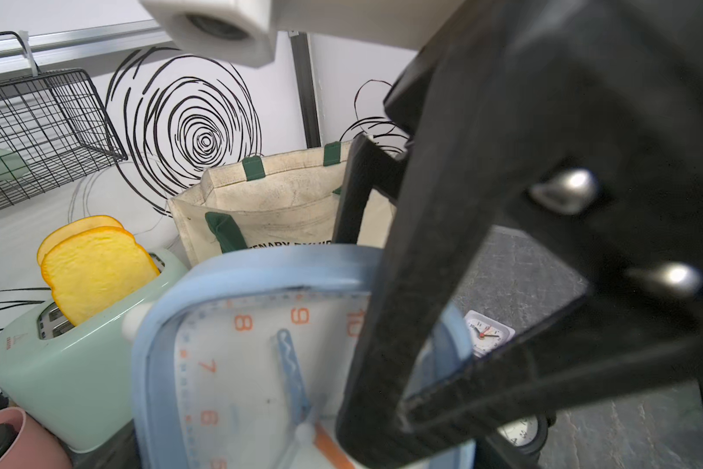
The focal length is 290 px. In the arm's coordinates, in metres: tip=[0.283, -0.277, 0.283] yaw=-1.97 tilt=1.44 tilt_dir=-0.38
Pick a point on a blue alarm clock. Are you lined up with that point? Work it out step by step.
Blue alarm clock: pixel (245, 372)
Where the gripper would land if lowered straight down: (308, 417)
Offset right in the image ≈ -0.013 m
Offset up in the image ≈ -0.001 m
Image right, in the arm's axes = (cos(yaw), sin(yaw)) = (cos(-1.97), sin(-1.97)) = (-0.389, -0.921)
Image up, in the arm's axes = (-sin(yaw), cos(yaw)) = (0.921, -0.389)
Move = offset right * image right + offset up * image up = -0.013 * (-0.389, -0.921) + (-0.001) * (0.921, -0.389) = (0.004, 0.012) m
Goal = tip + move = (0.283, -0.277) + (0.004, 0.012) = (0.287, -0.265) m
Length of the move = sqrt(0.004^2 + 0.012^2) = 0.013 m
Lined up (within 0.02 m)? 0.013 < 0.02, so yes
